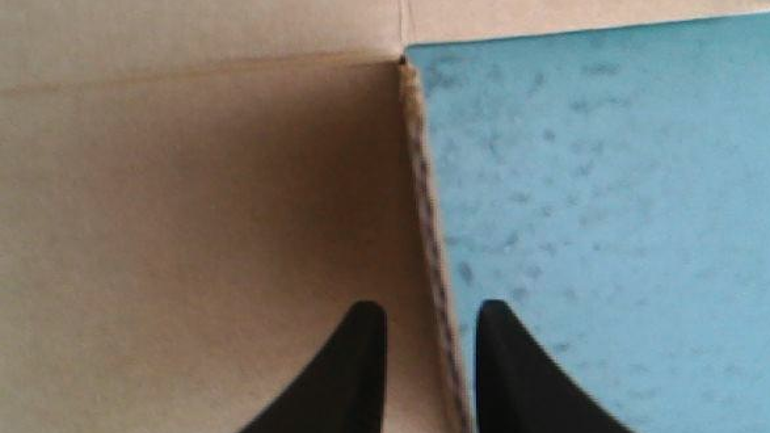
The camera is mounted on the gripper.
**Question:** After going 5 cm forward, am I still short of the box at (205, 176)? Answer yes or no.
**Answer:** no

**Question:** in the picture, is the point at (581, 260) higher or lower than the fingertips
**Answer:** higher

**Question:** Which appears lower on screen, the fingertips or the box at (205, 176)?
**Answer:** the fingertips

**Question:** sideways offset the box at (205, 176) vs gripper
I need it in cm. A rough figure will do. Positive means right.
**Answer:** -5

